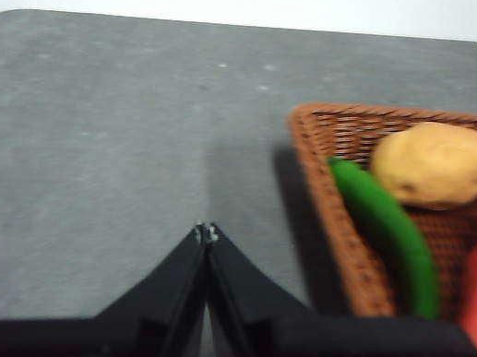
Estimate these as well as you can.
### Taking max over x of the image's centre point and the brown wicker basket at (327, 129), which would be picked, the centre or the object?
the object

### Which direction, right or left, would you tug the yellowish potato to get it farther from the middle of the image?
right

